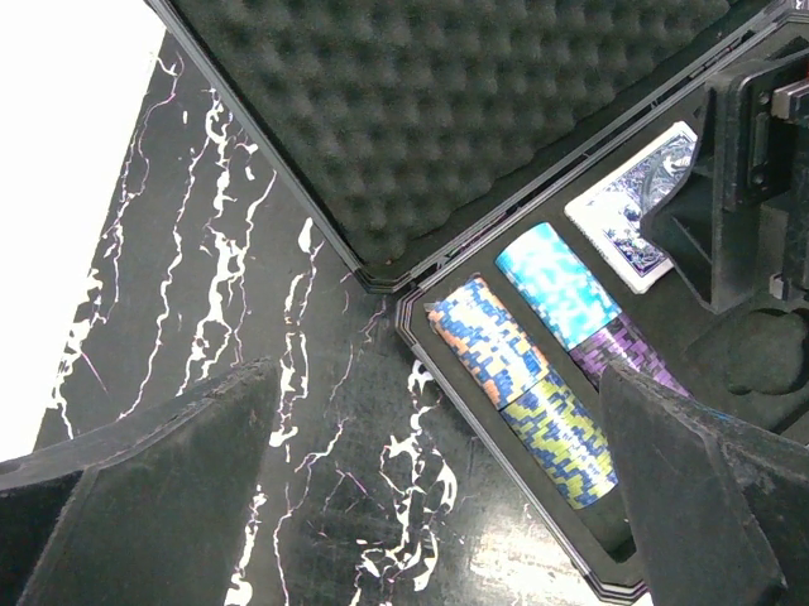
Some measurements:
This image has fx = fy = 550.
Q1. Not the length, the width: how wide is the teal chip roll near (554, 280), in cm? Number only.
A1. 3.8

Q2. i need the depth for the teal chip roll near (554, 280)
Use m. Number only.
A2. 0.307

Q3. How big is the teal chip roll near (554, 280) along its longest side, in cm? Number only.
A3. 6.8

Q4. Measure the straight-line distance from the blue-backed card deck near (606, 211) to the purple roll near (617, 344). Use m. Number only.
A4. 0.080

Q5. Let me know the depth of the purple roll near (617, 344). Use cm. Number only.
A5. 29.4

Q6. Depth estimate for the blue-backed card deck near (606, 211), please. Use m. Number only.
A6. 0.318

